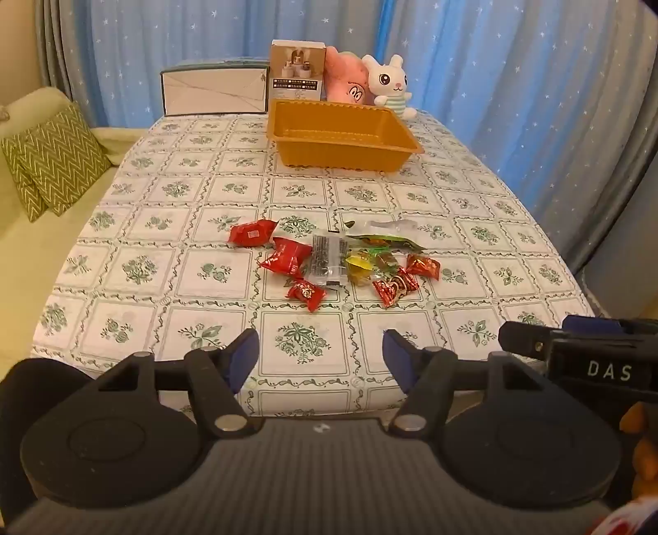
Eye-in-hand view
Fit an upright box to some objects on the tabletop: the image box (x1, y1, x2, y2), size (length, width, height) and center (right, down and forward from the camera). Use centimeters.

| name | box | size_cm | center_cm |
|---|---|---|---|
| red candy packet | [287, 280, 327, 312] | [3.3, 2.6, 2.0] | [-2.3, 2.9, 32.7] |
| red candy packet | [259, 237, 312, 279] | [5.2, 4.6, 2.8] | [-4.8, -1.1, 35.2] |
| red candy packet | [373, 268, 419, 308] | [5.3, 3.2, 1.6] | [7.8, 2.2, 35.2] |
| clear plastic snack packet | [305, 232, 348, 286] | [7.4, 4.4, 2.1] | [-0.1, -0.7, 36.2] |
| red candy packet | [406, 254, 440, 280] | [4.4, 2.6, 1.9] | [11.9, 0.1, 37.7] |
| red candy packet | [228, 219, 277, 247] | [5.9, 2.4, 3.0] | [-9.3, -4.0, 37.0] |

